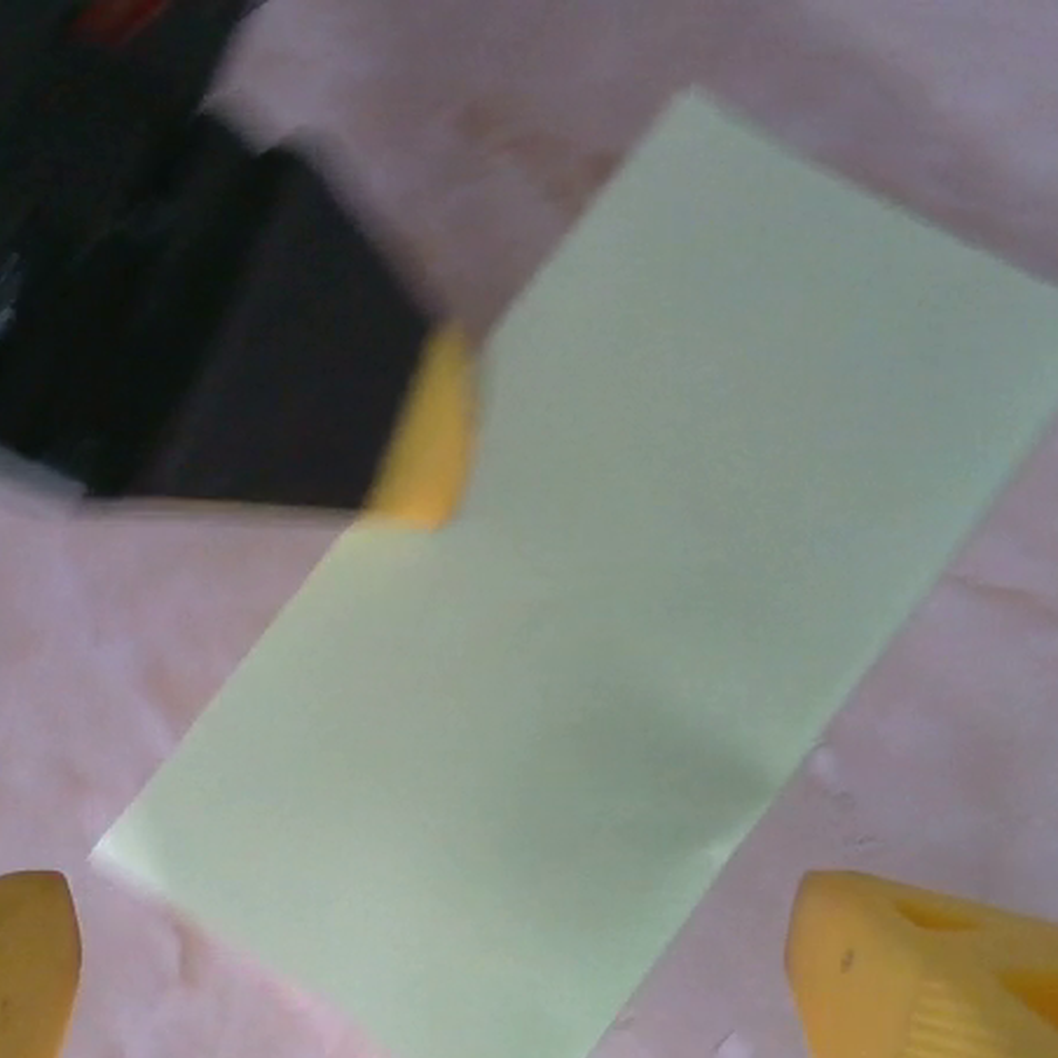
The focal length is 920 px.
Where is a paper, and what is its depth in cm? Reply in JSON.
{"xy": [665, 656], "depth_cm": 18.6}
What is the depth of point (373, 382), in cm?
14.3
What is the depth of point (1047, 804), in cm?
16.3
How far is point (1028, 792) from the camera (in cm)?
16.4
